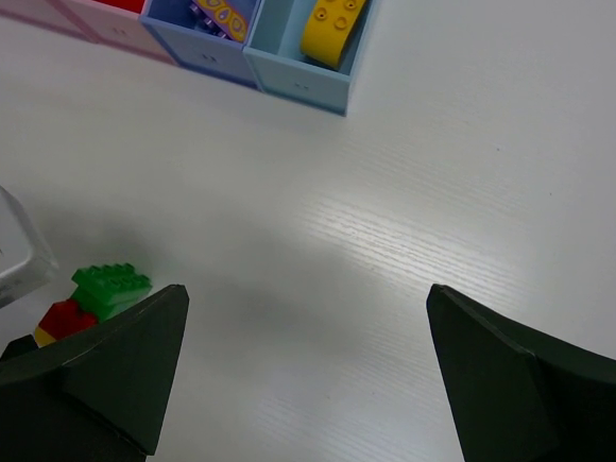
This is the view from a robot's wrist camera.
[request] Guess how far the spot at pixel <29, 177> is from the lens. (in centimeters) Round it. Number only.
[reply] 35
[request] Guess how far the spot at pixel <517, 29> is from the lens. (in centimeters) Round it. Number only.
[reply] 34
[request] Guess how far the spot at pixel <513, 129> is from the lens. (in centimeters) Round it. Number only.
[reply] 33
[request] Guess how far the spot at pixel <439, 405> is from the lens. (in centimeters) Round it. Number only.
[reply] 33
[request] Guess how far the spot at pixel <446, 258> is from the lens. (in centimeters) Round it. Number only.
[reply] 33
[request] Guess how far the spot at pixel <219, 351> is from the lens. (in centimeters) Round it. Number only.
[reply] 34
